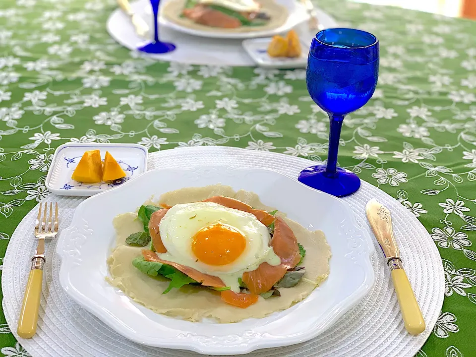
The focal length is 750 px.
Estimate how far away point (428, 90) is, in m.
1.050
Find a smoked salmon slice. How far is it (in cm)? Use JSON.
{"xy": [186, 270], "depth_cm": 61.4}
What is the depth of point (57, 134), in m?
0.892
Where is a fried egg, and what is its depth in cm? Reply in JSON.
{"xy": [216, 240], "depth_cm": 62.4}
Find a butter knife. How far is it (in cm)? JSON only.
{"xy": [395, 266], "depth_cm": 66.6}
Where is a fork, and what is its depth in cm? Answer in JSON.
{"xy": [36, 271], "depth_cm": 64.3}
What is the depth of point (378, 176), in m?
0.826
